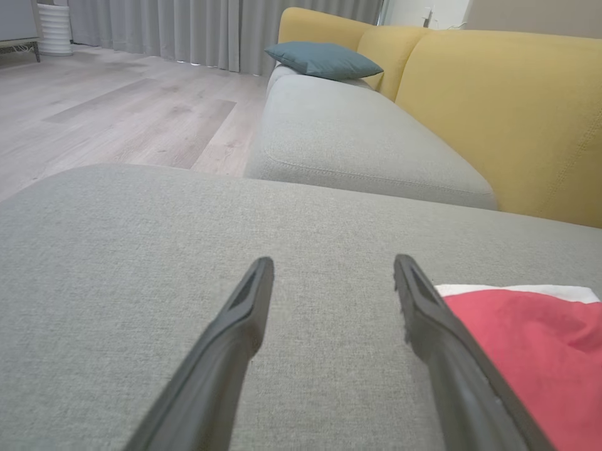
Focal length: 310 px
The blue pillow at pixel (322, 59) sits 154 cm from the camera.
The wooden floor at pixel (56, 113) sits 155 cm from the camera.
The surface at (355, 56) sits 163 cm from the camera.
The surface at (123, 74) sits 243 cm from the camera.
